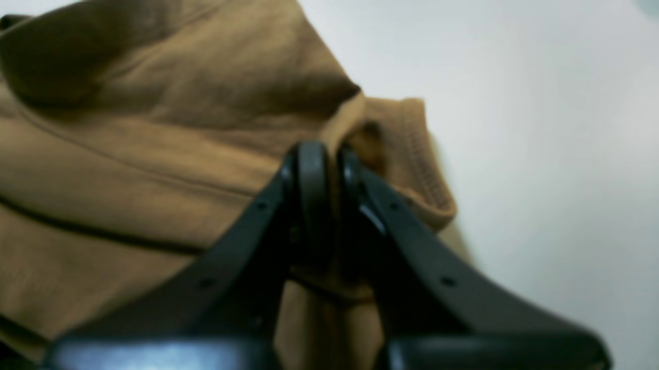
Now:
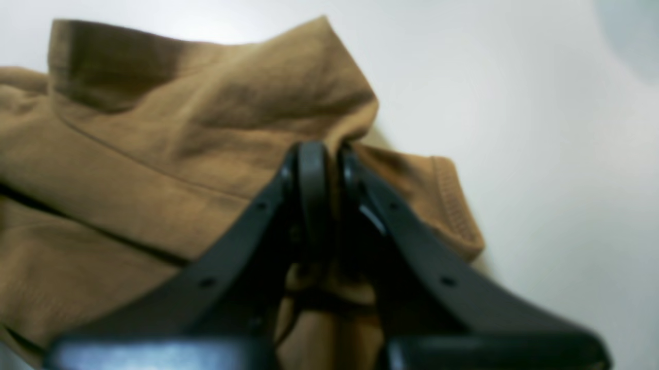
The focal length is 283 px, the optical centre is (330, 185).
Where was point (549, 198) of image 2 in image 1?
[560, 115]
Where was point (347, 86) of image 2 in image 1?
moved
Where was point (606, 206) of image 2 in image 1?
[620, 123]
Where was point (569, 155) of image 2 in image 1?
[582, 73]
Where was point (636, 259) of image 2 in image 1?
[650, 177]
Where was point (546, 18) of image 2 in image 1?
out of view
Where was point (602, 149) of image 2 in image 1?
[616, 67]
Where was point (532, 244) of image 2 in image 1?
[542, 160]
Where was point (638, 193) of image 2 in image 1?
[653, 112]
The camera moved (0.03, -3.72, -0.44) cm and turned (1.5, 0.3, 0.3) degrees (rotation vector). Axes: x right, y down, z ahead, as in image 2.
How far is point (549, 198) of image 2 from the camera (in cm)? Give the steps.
In image 1: (560, 115)
Lens distortion: small
With the camera's turn undone = (560, 115) rotated by (-1.5, -0.3, -0.3) degrees = (556, 122)
Shift in y = 122 − 198 = -76 px
Pixels from centre = 122 − 185 = -63 px
Depth = (focal length × move down − pixels from centre × move ahead) ÷ shift = (283 × (-3.72) − (-63) × (-0.44)) ÷ (-76) = (-1052.76 − 27.72) ÷ (-76) = -1080.48 ÷ (-76) = 14.2 cm
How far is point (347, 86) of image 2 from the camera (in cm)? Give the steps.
In image 1: it moved, so can't triangulate
Estimated depth ≈ 12.5 cm
